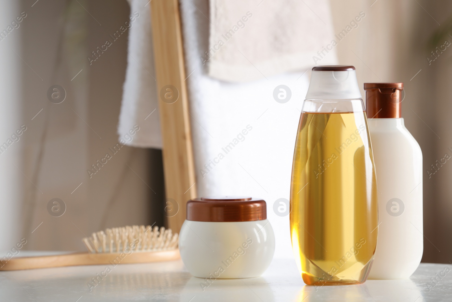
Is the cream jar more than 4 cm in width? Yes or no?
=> yes
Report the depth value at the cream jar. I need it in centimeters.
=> Around 63.8 cm.
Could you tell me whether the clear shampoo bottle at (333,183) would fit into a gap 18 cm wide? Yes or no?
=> yes
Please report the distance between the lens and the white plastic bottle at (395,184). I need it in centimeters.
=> The white plastic bottle at (395,184) sits about 63.5 cm away.
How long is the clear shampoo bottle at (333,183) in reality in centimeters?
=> Approximately 19.5 cm.
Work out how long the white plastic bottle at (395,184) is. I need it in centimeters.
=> It comes to about 18.4 cm.
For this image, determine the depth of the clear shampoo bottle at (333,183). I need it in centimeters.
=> Somewhere near 59.9 cm.
